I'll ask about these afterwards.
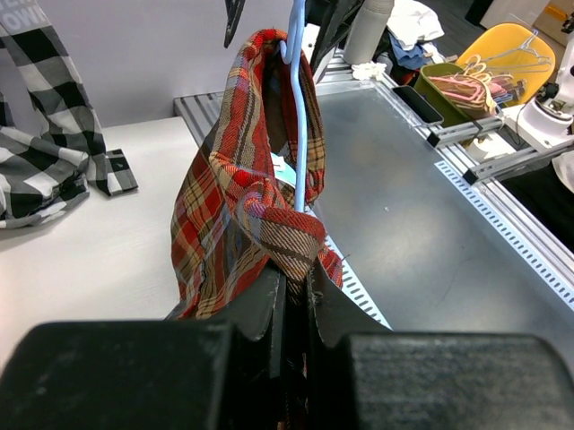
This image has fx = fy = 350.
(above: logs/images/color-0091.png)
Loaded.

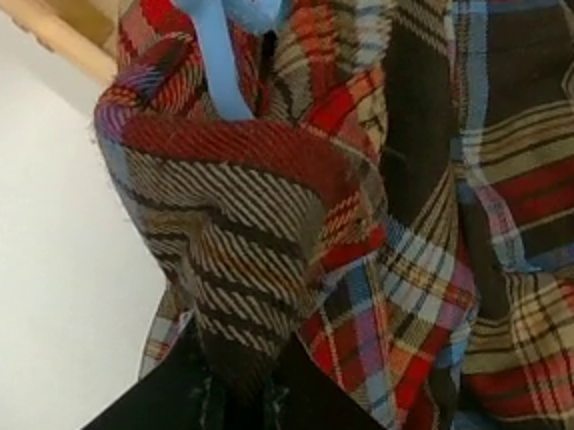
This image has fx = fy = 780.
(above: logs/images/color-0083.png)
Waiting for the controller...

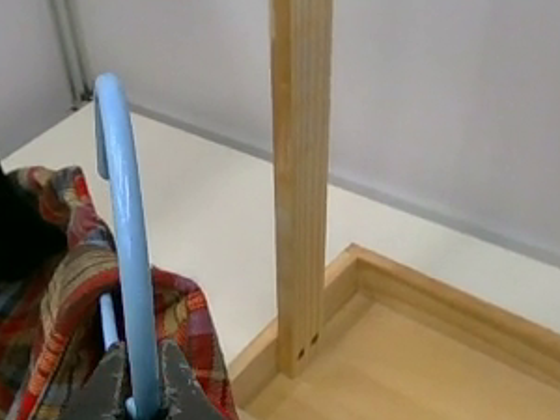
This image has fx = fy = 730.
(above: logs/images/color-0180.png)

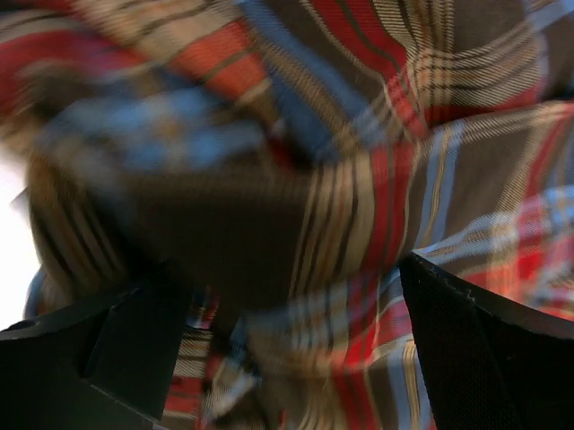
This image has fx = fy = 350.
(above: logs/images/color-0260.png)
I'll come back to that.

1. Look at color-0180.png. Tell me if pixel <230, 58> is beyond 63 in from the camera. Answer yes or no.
no
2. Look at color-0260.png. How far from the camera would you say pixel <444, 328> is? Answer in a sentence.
Pixel <444, 328> appears at a camera distance of 4.0 in.
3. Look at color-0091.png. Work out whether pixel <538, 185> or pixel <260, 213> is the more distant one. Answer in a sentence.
Between pixel <538, 185> and pixel <260, 213>, the more distant from the lens is pixel <538, 185>.
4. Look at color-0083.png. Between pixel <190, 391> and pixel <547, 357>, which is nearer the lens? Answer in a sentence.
Between pixel <547, 357> and pixel <190, 391>, the one that comes first in depth is pixel <190, 391>.
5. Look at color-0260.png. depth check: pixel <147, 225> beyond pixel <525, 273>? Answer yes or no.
no
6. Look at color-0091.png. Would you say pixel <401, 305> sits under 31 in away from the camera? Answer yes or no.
yes
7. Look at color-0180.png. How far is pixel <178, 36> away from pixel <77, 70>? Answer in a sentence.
As the crow flies, pixel <178, 36> to pixel <77, 70> is 8.9 in.
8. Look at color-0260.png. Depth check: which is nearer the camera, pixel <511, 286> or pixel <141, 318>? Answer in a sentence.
Of pixel <511, 286> and pixel <141, 318>, the lower depth value goes to pixel <141, 318>.
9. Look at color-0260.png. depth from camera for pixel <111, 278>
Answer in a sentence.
The estimated depth of pixel <111, 278> from the camera is 4.6 in.
